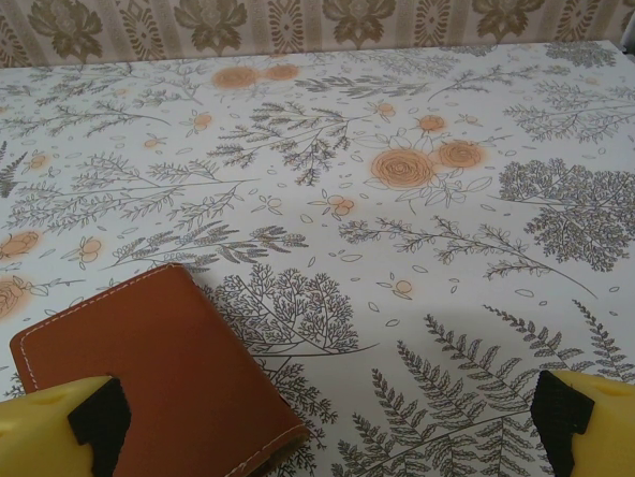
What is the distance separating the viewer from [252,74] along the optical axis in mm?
363

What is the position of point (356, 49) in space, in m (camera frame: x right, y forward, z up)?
(0.039, 0.415, 0.188)

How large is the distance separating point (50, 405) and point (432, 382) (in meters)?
0.143

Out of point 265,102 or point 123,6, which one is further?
point 123,6

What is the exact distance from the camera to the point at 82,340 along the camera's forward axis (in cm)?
17.2

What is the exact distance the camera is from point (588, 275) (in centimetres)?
20.9

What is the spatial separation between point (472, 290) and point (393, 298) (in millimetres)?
40

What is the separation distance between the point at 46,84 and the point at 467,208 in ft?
1.219

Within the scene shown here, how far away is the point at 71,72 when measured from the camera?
38.4cm

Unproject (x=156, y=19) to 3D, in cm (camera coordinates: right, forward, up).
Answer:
(-15.3, 39.5, 20.7)

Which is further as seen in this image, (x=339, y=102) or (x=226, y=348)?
(x=339, y=102)

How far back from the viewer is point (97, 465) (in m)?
0.084

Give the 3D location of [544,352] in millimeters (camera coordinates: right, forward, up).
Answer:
(101, 183, -51)

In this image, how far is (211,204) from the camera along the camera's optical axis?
258 millimetres

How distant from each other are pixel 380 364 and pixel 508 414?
0.180ft

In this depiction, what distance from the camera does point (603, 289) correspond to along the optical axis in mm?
202

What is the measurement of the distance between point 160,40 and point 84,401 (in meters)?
0.413

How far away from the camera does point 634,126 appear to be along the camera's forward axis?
0.946ft

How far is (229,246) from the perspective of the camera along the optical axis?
23.4 centimetres

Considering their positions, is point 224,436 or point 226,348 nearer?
point 224,436

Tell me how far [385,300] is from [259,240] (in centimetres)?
7.8

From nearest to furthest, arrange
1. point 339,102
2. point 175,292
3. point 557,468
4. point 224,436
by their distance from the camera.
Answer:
1. point 557,468
2. point 224,436
3. point 175,292
4. point 339,102

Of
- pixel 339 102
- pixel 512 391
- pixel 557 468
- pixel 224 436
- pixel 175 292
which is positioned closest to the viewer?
pixel 557 468
